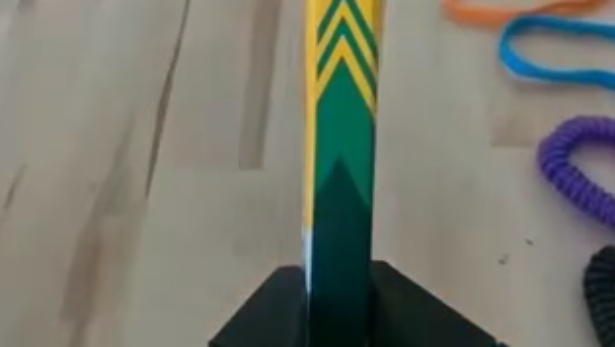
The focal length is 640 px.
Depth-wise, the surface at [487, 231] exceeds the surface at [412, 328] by 14.9 cm.
